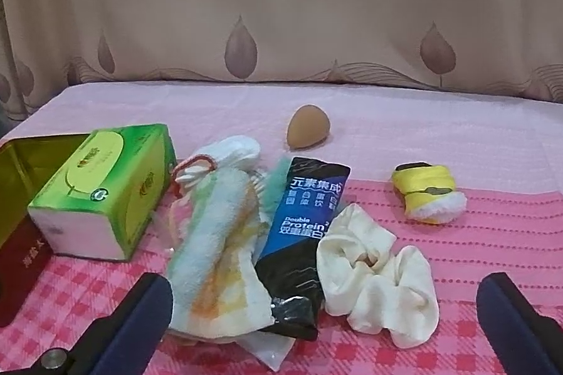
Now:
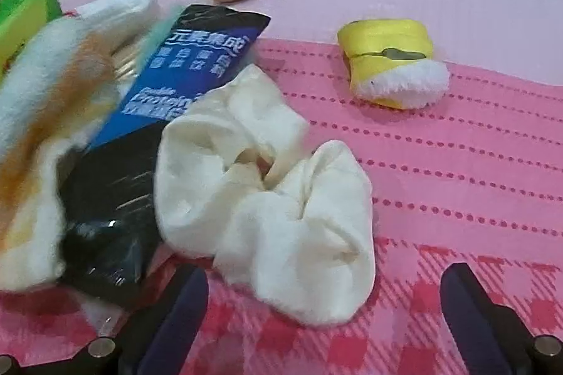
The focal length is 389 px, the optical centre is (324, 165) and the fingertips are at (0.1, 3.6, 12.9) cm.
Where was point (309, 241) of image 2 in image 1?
[405, 299]
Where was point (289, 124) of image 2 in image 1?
[386, 238]
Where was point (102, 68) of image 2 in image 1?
[255, 204]
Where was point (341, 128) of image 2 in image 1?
[402, 238]
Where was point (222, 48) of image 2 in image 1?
[330, 192]
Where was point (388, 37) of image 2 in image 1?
[428, 180]
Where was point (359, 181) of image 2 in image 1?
[426, 266]
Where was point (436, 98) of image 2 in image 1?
[458, 215]
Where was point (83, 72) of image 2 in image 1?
[248, 206]
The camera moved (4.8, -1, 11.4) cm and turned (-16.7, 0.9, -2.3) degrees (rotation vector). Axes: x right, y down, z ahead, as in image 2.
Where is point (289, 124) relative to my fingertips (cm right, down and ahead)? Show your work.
In image 1: (386, 238)
Lens distortion: small
Corrected for the turn = (386, 238) rotated by (16.7, -0.9, 2.3) degrees = (378, 126)
Shift in x = 378 - 289 = 89 px
Pixels from centre = 378 - 324 = 54 px
Depth = (focal length · move right - pixels from centre · move ahead) / shift = (389 · 4.8 - 54 · 11.4) / 89 = (1867.2 - 615.6) / 89 = 1251.6 / 89 = 14.1 cm
Right of the camera = (x - centre x) · depth / focal length = (289 - 324) · 14.1 / 389 = -1.3 cm
Down from the camera = (y - centre y) · depth / focal length = (124 - 165) · 14.1 / 389 = -1.5 cm
From the fingertips = (right, down, depth) - fingertips = (-1.3, -1.5, 14.1) - (0.1, 3.6, 12.9) = (-1.4, -5.1, 1.2) cm
Would the fingertips close on that exact spot? no
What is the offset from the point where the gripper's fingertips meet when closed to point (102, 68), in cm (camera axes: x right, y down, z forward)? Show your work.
In image 1: (255, 204)
Lens distortion: too large to triangulate
Depth by eye ≈ 15.2 cm
Right of the camera ≈ -10.1 cm
Down from the camera ≈ -4.4 cm
From the fingertips = (right, down, depth) - fingertips = (-10.1, -4.4, 15.2) - (0.1, 3.6, 12.9) = (-10.2, -8.0, 2.3) cm
Would the fingertips close on that exact spot? no
